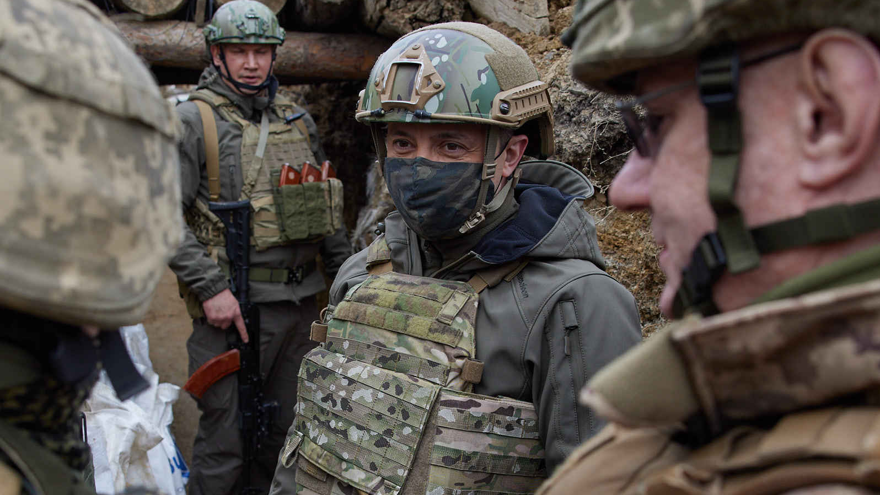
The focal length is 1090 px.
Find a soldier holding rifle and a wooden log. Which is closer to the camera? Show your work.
Soldier holding rifle: at (246, 272), depth ≈ 288.1 cm
Wooden log: at (290, 65), depth ≈ 351.3 cm
Comparison: 288.1 < 351.3
Answer: soldier holding rifle
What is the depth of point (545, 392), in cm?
149.4
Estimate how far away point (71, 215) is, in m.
0.901
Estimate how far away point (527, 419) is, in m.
1.509
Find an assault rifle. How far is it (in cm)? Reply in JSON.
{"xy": [242, 353], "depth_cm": 287.7}
